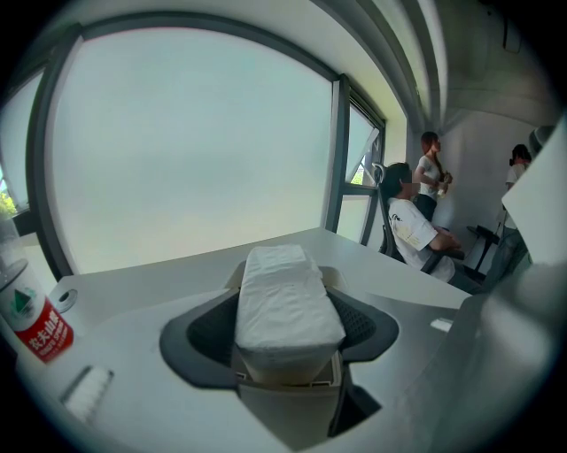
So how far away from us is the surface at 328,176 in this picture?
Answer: 944mm
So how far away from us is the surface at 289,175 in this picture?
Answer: 770mm
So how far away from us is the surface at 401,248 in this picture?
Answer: 640mm
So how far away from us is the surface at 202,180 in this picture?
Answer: 512mm
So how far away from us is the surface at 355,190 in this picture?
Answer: 1147mm
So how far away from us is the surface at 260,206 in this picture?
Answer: 727mm
